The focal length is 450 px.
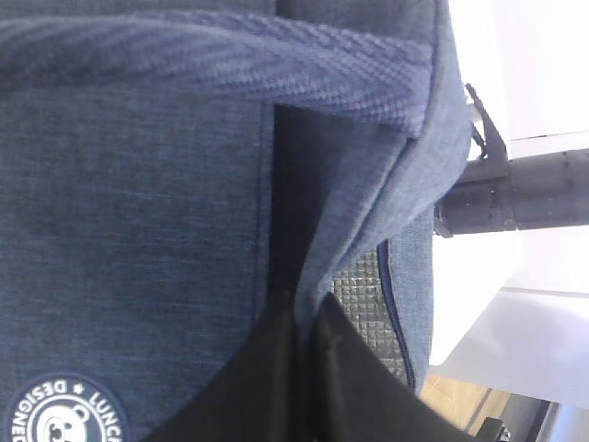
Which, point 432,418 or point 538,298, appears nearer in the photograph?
point 432,418

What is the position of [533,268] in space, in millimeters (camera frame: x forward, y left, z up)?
(970, -507, -133)

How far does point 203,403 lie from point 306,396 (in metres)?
0.029

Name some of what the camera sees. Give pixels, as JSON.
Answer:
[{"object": "lunch bag", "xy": [139, 203]}]

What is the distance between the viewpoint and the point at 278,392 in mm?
74

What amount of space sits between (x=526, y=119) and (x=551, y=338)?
0.478 metres

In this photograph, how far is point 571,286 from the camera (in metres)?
0.937

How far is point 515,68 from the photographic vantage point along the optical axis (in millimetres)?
896

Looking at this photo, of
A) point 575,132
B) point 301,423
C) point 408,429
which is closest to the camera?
point 408,429

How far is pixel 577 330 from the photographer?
0.956 metres

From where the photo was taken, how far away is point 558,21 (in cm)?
83.3

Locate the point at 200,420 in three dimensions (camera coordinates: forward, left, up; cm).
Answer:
(6.6, 1.4, -3.1)

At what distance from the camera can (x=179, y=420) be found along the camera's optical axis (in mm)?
66

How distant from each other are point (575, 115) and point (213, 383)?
98.0 cm

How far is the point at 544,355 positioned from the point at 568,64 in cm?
62.0

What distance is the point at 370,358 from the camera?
85 millimetres

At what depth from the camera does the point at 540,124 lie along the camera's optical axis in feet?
2.963

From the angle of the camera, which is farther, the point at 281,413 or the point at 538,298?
the point at 538,298
